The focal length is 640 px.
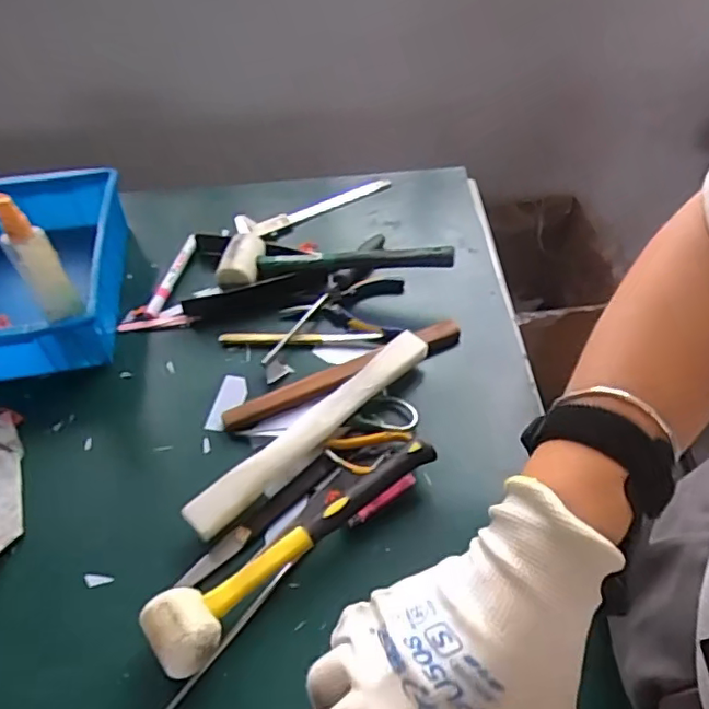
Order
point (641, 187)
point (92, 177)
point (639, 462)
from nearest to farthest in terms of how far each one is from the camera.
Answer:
point (639, 462)
point (92, 177)
point (641, 187)

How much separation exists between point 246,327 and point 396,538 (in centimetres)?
32.6

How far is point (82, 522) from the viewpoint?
24.17 inches

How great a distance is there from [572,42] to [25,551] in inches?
57.98

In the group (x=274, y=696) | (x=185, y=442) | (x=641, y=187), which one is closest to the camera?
(x=274, y=696)

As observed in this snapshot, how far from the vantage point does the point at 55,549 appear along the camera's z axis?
596 millimetres

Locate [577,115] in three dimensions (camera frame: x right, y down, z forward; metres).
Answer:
(0.553, -0.593, 1.588)

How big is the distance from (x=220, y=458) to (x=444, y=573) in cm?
40.0

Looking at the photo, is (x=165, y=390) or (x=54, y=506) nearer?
(x=54, y=506)

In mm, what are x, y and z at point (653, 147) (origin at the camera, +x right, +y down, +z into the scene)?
(669, -464, 1430)

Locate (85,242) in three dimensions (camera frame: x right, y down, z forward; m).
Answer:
(-0.388, -0.162, 0.923)

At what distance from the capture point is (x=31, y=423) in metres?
0.69

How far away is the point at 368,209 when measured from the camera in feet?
3.01

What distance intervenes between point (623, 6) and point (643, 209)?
1.434ft

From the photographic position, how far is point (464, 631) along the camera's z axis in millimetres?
258

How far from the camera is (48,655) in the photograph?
534mm

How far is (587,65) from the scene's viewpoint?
1489 mm

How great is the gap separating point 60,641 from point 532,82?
1476 millimetres

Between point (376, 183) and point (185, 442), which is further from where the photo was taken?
point (376, 183)

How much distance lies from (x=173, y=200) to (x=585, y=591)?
32.82 inches

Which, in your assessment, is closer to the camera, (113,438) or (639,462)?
(639,462)

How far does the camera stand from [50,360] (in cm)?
71.3

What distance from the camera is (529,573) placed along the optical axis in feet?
0.85
